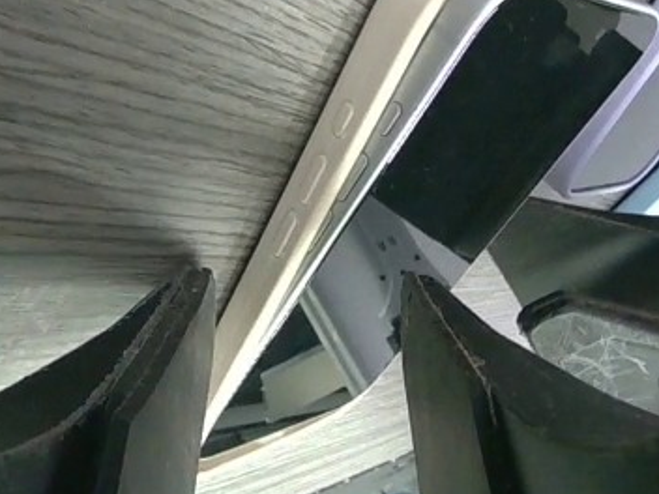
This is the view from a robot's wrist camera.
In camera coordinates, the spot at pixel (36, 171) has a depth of 10.3 centimetres.
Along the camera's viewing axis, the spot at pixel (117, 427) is 7.3 centimetres out.
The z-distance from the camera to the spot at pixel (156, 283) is 14.3 centimetres.
